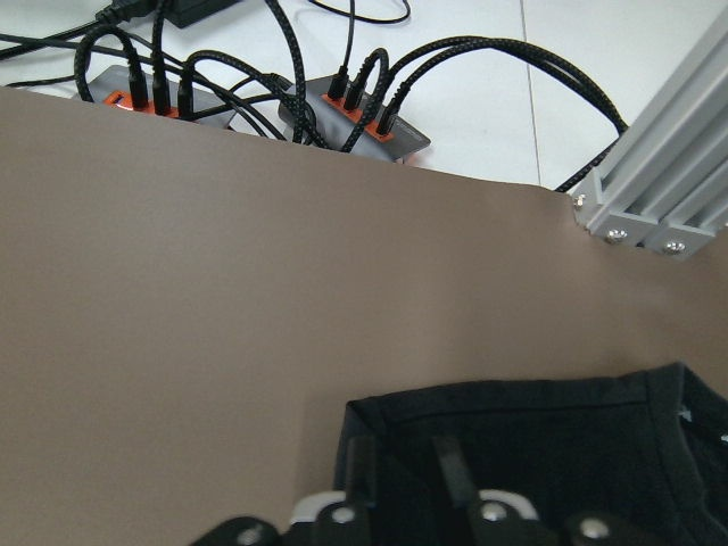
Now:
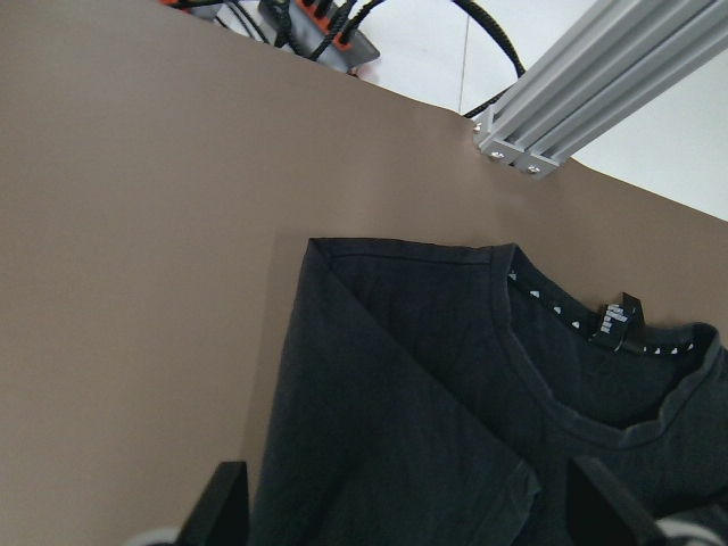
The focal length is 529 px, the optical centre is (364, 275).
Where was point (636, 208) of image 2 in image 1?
out of view
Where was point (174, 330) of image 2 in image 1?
[241, 400]
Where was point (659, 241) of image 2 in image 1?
out of view
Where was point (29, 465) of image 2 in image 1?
out of view
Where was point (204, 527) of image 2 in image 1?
on the gripper
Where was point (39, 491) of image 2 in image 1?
out of view
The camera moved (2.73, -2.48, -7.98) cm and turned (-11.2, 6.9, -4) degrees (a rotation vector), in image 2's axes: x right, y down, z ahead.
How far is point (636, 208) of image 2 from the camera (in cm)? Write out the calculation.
In image 1: out of view, so can't triangulate
Depth ≈ 43.6 cm
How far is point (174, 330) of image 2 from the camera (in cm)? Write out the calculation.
In image 1: (241, 400)
Lens distortion: small
With the camera's turn undone = (241, 400) rotated by (11.2, -6.9, 4) degrees = (170, 286)
Parallax in y = 286 − 330 = -44 px
Pixels from centre = 286 − 275 = 11 px
Depth = (focal length × move down − pixels from centre × move ahead) / parallax = (529 × (-2.48) − 11 × (-7.98)) / (-44) = (-1311.92 − (-87.78)) / (-44) = -1224.14 / (-44) = 27.8 cm
